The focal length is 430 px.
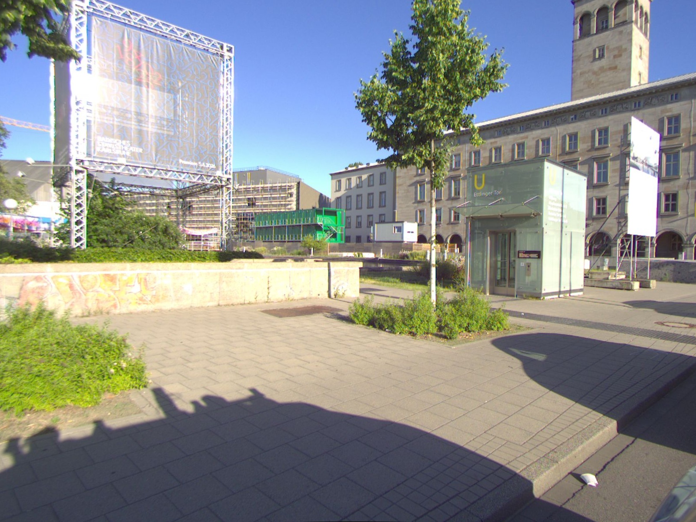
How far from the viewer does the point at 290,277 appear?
1071cm

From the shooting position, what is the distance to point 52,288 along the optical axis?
24.8ft

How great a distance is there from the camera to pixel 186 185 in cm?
1940

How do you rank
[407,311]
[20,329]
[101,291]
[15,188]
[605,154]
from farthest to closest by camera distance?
[15,188], [605,154], [101,291], [407,311], [20,329]

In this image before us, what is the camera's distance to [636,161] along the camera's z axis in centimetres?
1744

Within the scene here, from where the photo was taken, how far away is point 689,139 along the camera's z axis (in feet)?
150

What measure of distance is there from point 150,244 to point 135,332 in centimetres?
928

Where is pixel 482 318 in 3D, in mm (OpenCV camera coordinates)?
(2392, 981, 7661)

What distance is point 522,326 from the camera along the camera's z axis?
832cm

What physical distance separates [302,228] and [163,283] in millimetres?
70964

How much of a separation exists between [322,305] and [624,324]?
20.3 feet

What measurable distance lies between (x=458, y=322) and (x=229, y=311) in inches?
176

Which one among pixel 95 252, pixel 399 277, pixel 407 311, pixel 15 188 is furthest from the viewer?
pixel 15 188

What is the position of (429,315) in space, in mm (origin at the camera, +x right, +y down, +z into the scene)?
(1405, 892, 7364)

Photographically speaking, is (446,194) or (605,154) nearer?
(605,154)

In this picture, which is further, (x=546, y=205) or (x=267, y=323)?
(x=546, y=205)

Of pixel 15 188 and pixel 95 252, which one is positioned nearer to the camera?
pixel 95 252

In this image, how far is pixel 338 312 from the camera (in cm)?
897

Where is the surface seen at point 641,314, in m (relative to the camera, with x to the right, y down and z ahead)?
(6.79, 1.19, 9.89)

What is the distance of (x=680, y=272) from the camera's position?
78.7ft

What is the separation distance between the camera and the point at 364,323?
7.89 metres

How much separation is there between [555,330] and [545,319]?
120cm

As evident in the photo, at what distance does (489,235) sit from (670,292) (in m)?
7.98
